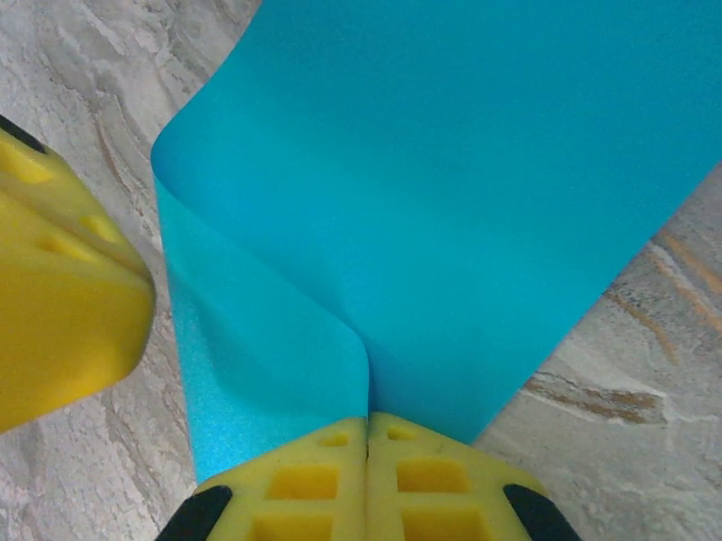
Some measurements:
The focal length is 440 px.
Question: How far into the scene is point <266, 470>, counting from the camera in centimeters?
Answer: Close to 6.9 cm.

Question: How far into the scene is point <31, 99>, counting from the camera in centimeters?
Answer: Close to 14.4 cm.

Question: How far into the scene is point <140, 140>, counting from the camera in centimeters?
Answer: Close to 12.4 cm.

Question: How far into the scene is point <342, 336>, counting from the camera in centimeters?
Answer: Close to 9.6 cm.

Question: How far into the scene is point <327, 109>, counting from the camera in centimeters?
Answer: Close to 9.7 cm.

